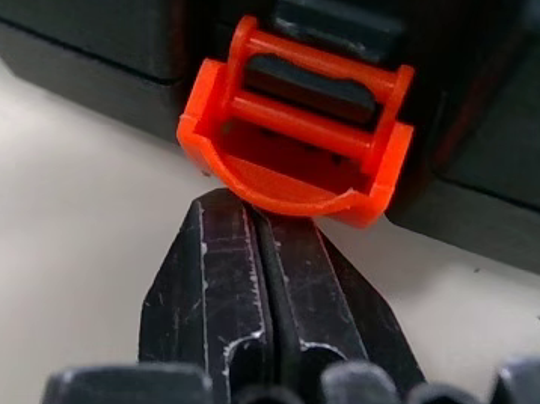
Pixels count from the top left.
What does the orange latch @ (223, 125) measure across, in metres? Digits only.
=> 0.03
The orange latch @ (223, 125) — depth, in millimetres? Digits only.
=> 79
